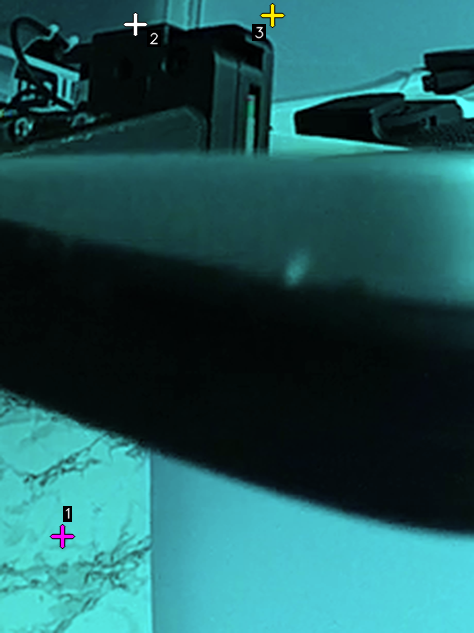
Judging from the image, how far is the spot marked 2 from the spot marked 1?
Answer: About 504 millimeters apart.
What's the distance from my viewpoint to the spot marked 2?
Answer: I'd say 667 millimeters.
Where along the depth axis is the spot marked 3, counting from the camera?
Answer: The spot marked 3 sits about 713 millimeters away.
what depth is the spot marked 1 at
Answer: It's roughly 643 millimeters from the lens.
